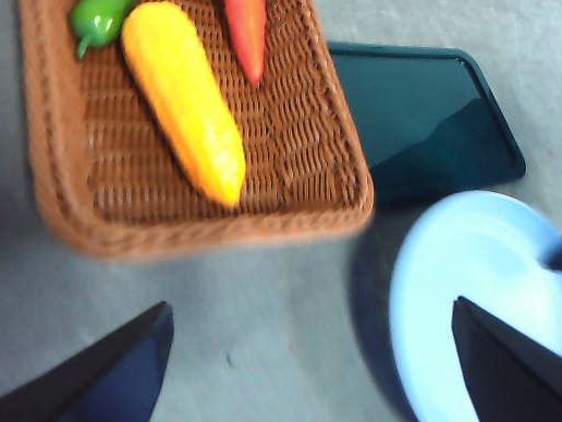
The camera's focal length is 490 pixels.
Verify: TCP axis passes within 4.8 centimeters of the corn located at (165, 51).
nope
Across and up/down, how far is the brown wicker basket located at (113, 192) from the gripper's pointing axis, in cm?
Move the gripper 12 centimeters left and 3 centimeters down.
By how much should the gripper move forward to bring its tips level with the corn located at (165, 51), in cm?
Approximately 21 centimeters.
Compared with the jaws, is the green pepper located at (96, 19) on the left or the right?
It's left for the green pepper located at (96, 19).
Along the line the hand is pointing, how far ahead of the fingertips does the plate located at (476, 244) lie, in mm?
284 millimeters forward.
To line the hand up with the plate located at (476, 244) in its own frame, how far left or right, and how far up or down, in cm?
Aligning the claw with the plate located at (476, 244) in the gripper's own frame takes 14 centimeters right and 12 centimeters down.
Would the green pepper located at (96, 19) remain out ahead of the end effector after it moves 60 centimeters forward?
nope
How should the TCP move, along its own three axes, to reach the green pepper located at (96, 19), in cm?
Using the gripper's own axes, the move from the fingertips to the green pepper located at (96, 19) is 14 centimeters left, 6 centimeters up and 22 centimeters forward.
